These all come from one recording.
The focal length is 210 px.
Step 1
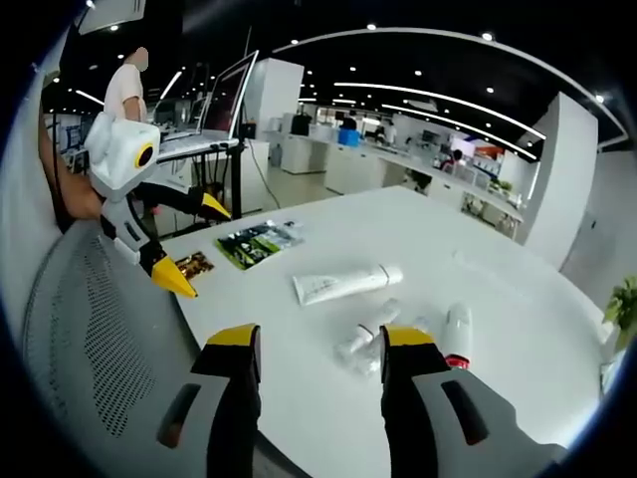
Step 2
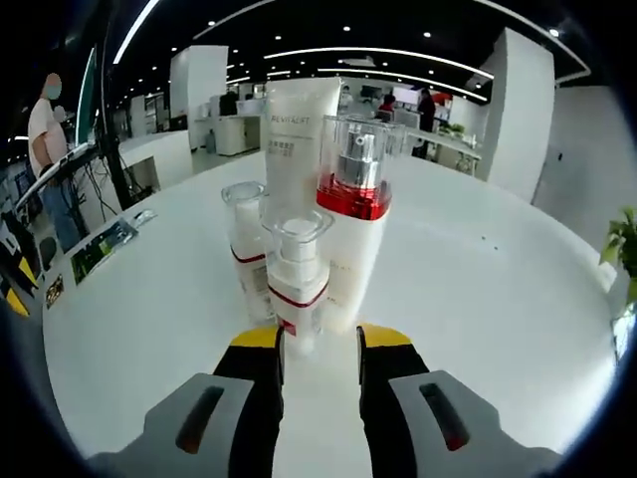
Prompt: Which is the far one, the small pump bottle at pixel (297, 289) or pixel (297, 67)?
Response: Pixel (297, 67)

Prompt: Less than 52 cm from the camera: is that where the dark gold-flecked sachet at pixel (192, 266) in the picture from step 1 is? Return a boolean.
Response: True

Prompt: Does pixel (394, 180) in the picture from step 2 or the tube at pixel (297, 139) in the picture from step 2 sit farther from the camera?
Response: Pixel (394, 180) in the picture from step 2

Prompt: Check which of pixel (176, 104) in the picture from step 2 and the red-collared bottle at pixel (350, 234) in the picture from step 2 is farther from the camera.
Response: Pixel (176, 104) in the picture from step 2

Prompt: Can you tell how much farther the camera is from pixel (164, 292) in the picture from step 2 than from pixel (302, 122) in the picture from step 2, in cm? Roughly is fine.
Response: Roughly 8 cm

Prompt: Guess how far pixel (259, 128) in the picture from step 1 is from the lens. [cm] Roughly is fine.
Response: Roughly 395 cm

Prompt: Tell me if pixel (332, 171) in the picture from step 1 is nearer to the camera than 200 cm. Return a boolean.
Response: False

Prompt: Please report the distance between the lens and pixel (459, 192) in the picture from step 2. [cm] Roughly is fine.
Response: Roughly 50 cm

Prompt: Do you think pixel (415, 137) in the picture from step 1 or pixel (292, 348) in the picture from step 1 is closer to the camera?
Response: Pixel (292, 348) in the picture from step 1

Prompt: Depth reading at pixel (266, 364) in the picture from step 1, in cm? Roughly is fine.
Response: Roughly 20 cm

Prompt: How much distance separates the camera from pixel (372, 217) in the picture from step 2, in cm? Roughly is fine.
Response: Roughly 10 cm

